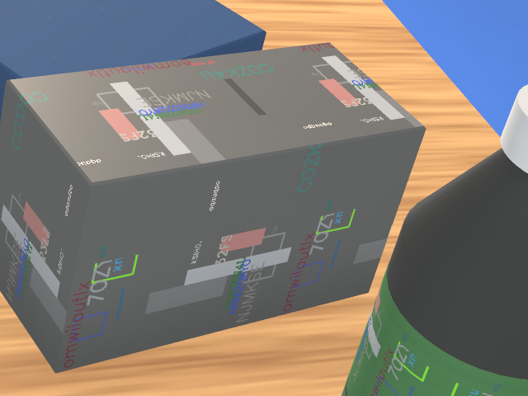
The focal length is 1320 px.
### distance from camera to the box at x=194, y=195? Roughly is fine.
42 cm

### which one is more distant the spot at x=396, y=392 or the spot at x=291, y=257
the spot at x=291, y=257

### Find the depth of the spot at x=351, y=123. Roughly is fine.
46 cm

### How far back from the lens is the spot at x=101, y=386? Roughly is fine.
44 cm

